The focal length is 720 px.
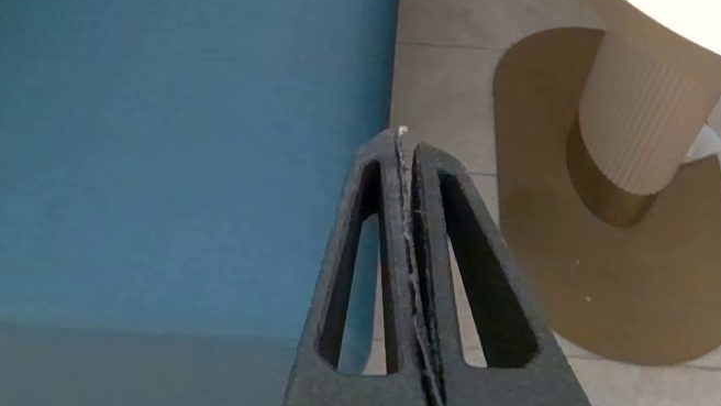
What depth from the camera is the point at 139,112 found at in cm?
67.3

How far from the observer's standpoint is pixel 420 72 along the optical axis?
1.396 metres

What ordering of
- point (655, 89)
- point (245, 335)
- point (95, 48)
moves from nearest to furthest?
point (245, 335), point (95, 48), point (655, 89)

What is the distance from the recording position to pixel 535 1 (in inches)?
60.25

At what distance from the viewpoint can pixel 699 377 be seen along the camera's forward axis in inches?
41.54

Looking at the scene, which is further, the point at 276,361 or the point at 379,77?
the point at 379,77

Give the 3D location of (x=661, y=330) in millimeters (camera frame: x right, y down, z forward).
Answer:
(441, 187, 1069)

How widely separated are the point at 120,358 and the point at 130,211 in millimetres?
121

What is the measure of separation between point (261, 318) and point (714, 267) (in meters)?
0.860

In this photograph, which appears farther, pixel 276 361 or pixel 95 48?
pixel 95 48

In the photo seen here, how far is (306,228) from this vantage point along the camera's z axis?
0.609m

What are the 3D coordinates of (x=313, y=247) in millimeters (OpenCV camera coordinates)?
(-39, 37, 602)

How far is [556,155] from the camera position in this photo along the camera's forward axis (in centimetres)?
125.8

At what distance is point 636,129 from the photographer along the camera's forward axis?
103.9 cm

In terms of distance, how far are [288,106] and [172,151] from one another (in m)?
0.119

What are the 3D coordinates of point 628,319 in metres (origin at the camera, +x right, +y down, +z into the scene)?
(0.396, 0.172, 1.078)

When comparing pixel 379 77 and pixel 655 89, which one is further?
pixel 655 89

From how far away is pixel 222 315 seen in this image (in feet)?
1.811

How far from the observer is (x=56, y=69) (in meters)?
0.705

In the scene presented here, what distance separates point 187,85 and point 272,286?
0.798ft

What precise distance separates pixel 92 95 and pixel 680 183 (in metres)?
0.977

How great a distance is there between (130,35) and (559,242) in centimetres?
73.3

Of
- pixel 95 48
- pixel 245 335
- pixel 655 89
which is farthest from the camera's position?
pixel 655 89
